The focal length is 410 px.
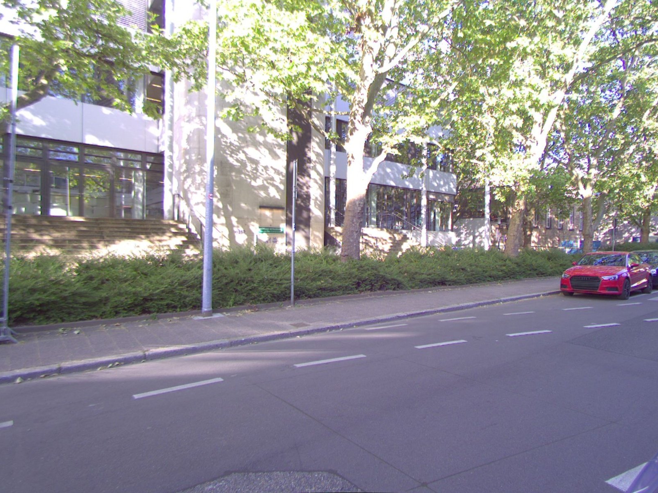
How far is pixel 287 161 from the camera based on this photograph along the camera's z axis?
18726 millimetres

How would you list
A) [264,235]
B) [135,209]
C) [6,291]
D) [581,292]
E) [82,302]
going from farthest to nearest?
[135,209]
[264,235]
[581,292]
[82,302]
[6,291]

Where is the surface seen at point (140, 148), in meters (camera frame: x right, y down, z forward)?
(-8.79, -4.43, 19.49)

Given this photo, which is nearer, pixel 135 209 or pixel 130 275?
pixel 130 275

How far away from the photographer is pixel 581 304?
10.4 m

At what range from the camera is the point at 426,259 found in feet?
43.6

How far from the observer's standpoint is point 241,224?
57.0 feet

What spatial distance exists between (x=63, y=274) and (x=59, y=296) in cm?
61

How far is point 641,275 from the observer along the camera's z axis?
1244cm

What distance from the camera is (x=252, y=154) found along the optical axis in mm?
17631

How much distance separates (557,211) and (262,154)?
40.6 meters

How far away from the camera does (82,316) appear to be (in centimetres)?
716

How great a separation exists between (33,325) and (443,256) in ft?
40.1

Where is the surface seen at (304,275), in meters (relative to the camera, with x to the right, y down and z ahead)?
(-0.60, 0.68, 10.15)

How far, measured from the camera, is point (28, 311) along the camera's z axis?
6.73 m

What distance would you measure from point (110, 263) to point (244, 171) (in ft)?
31.7

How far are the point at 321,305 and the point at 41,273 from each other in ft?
17.3

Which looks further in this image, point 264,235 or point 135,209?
point 135,209

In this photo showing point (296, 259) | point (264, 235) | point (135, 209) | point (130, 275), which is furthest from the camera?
point (135, 209)

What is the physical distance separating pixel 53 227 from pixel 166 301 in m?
8.29

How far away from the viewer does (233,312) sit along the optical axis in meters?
8.50

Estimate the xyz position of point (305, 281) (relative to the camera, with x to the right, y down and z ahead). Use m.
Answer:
(-0.57, 0.81, 9.95)

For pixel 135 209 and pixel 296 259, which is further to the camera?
pixel 135 209
